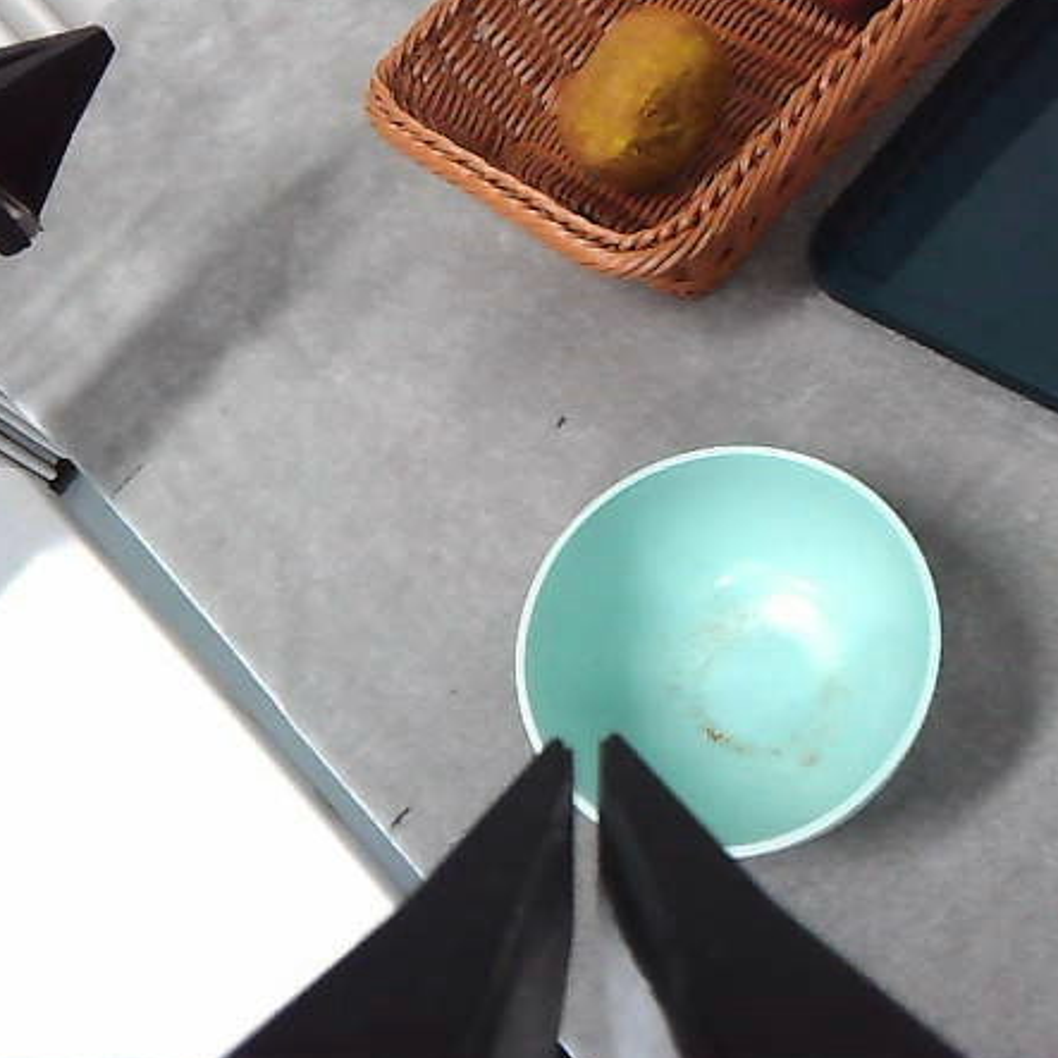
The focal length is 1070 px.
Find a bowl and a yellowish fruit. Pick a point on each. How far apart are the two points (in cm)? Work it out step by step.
Bowl: at (729, 643), depth ≈ 35.3 cm
Yellowish fruit: at (646, 94), depth ≈ 40.1 cm
Difference in the image plane ≈ 20.0 cm
Depth difference = 40.1 - 35.3 = 4.8 cm
Total distance = √(difference in the image plane² + depth difference²) = √(20.0² + 4.8²) = 20.6 cm
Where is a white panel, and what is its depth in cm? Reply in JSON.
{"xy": [63, 832], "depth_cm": 41.4}
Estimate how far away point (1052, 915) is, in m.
0.289
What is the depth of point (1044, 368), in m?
0.355
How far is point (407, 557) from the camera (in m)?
0.416
